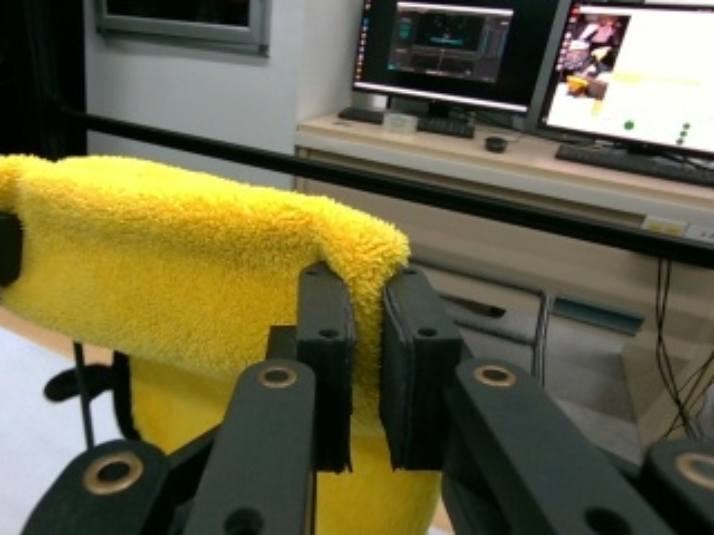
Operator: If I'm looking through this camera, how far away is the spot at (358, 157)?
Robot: The spot at (358, 157) sits 54.3 inches from the camera.
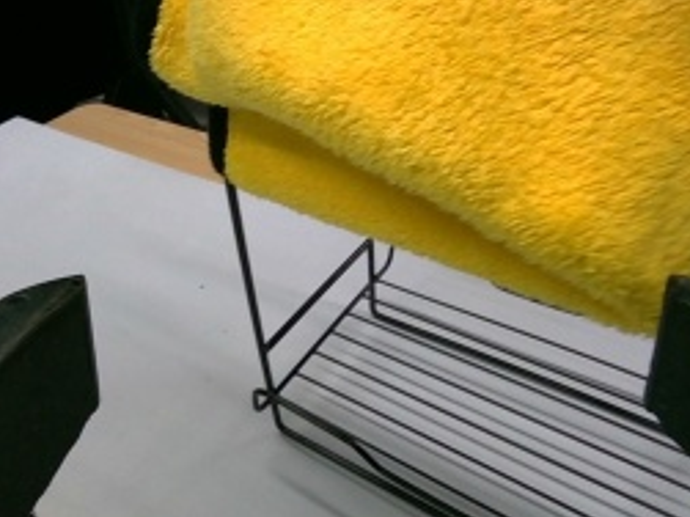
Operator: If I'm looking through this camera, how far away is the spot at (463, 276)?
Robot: The spot at (463, 276) sits 16.9 inches from the camera.
